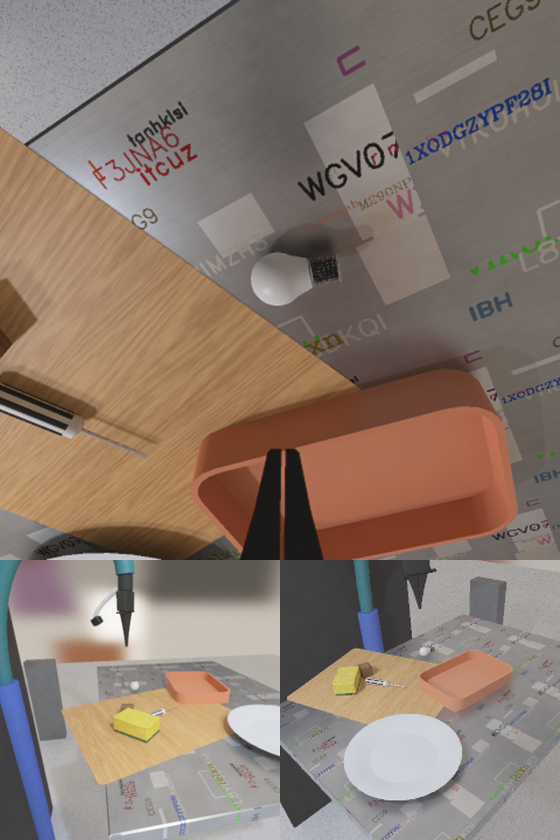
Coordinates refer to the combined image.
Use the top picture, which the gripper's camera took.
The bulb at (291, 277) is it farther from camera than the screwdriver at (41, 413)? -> no
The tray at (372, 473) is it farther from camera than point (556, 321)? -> yes
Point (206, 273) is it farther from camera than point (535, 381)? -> no
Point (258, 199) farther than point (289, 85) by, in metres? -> 0.030 meters
